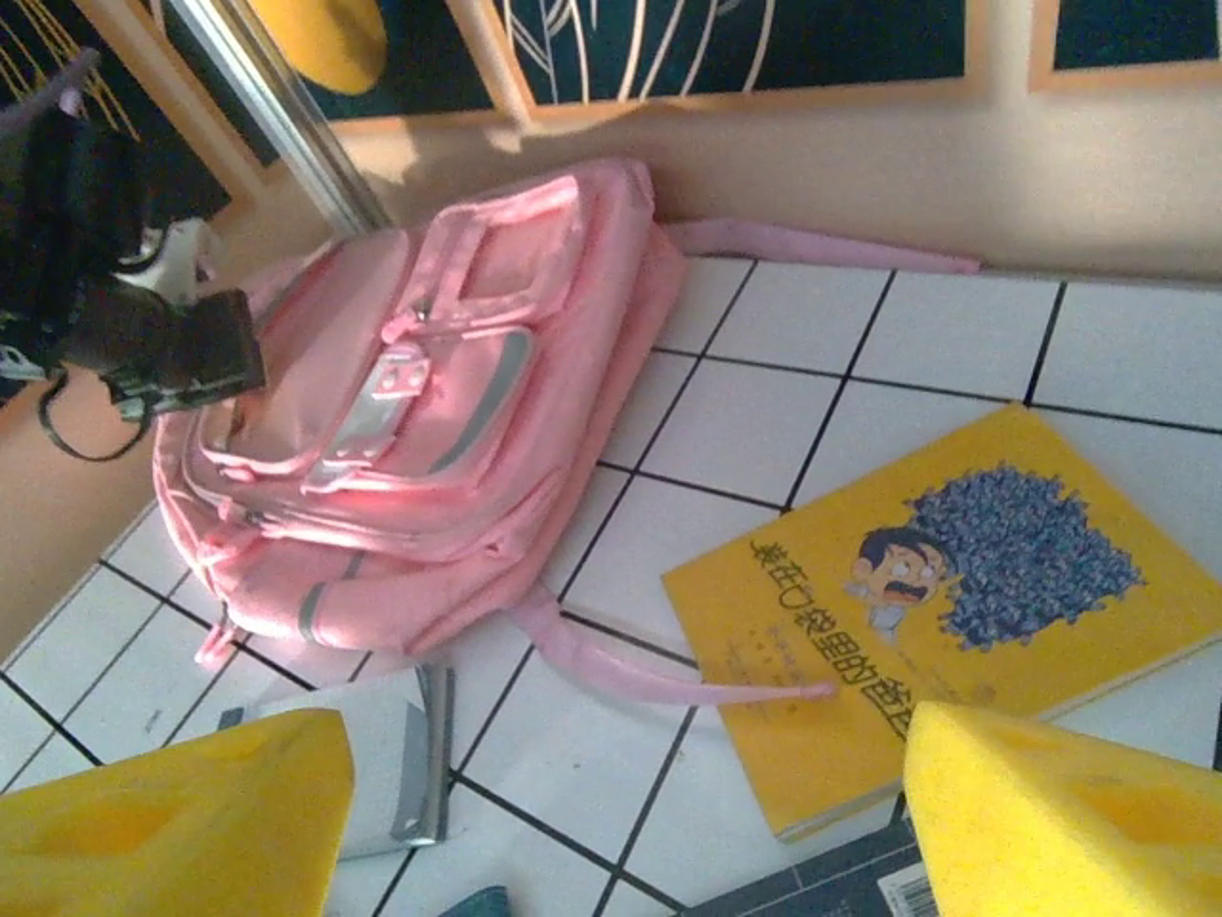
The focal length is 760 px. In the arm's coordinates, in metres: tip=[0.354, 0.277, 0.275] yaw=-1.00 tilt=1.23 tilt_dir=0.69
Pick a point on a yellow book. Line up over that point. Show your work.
Yellow book: pixel (955, 583)
Spot straight below the gripper: below the image
Error right in the image ≈ 0.082 m
Error up in the image ≈ 0.157 m
Image right, in the arm's axes = (cos(yaw), sin(yaw)) = (cos(-1.00), sin(-1.00)) = (0.540, -0.841)
Image up, in the arm's axes = (-sin(yaw), cos(yaw)) = (0.841, 0.540)
Move = error right × image right + error up × image up = 0.082 × (0.540, -0.841) + 0.157 × (0.841, 0.540) = (0.176, 0.016) m
New position = tip + move = (0.354, 0.277) + (0.176, 0.016) = (0.530, 0.293) m
Distance to move = √(0.176² + 0.016²) = 0.177 m
Already lined up (within 0.02 m)? 0.177 ≥ 0.02, so no
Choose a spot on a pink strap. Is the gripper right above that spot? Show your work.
Pink strap: pixel (623, 675)
Spot straight below the gripper: below the image
Error right in the image ≈ -0.085 m
Error up in the image ≈ 0.146 m
Image right, in the arm's axes = (cos(yaw), sin(yaw)) = (cos(-1.00), sin(-1.00)) = (0.540, -0.841)
Image up, in the arm's axes = (-sin(yaw), cos(yaw)) = (0.841, 0.540)
Move = error right × image right + error up × image up = -0.085 × (0.540, -0.841) + 0.146 × (0.841, 0.540) = (0.077, 0.150) m
New position = tip + move = (0.354, 0.277) + (0.077, 0.150) = (0.431, 0.427) m
Distance to move = √(0.077² + 0.150²) = 0.169 m
Lined up (within 0.02 m)? 0.169 ≥ 0.02, so no
